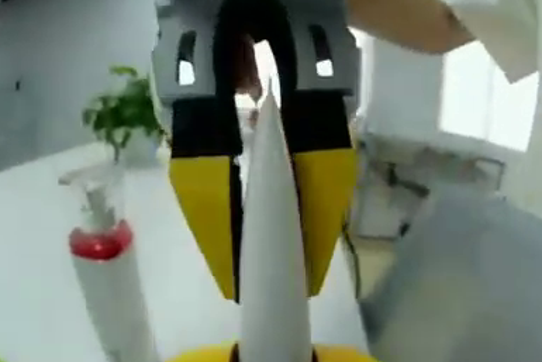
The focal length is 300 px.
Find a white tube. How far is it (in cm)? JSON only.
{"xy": [275, 293], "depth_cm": 8.1}
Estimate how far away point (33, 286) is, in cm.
28.0
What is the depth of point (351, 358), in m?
0.090
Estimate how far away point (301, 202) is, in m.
0.092
